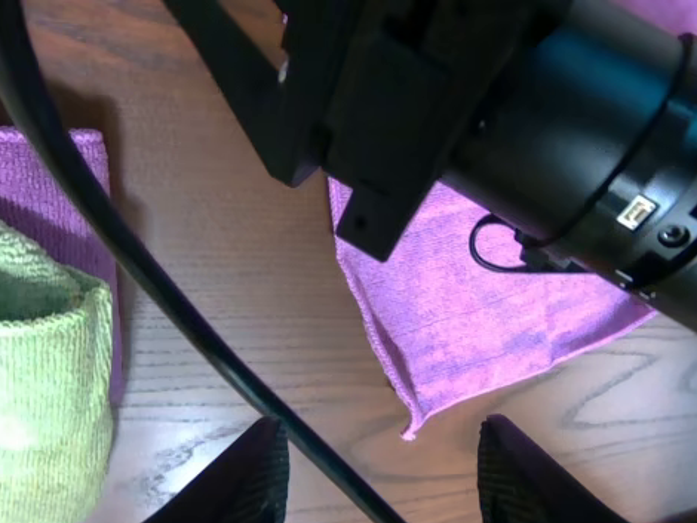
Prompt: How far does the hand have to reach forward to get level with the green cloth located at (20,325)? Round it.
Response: 6 cm or so.

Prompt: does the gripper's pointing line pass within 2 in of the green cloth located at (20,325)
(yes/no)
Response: No.

